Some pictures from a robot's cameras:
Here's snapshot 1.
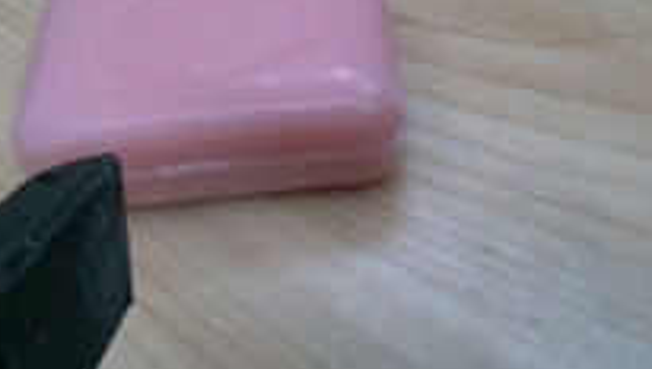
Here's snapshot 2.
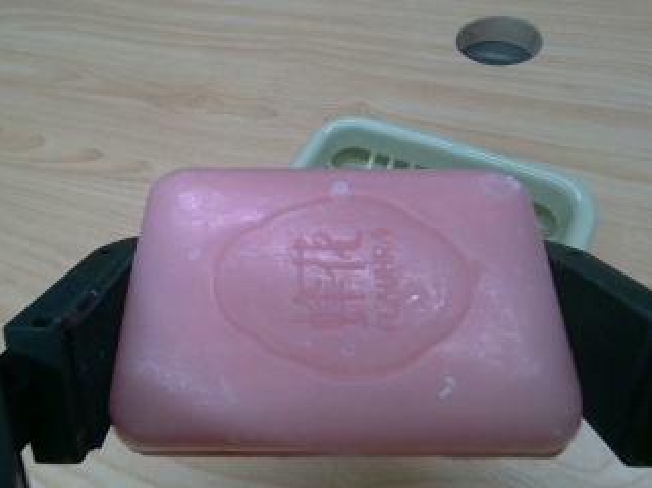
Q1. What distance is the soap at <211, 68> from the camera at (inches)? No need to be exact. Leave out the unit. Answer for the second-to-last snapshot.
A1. 5

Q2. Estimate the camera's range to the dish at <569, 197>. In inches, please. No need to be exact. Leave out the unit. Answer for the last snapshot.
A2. 7

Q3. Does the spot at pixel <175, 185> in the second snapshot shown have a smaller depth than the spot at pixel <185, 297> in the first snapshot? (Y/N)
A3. Y.

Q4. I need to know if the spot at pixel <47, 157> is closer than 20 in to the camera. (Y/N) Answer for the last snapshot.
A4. Y.

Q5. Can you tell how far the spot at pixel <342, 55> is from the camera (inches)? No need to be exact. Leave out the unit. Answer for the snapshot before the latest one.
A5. 5

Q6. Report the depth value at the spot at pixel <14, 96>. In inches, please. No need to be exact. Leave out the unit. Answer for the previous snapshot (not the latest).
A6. 7

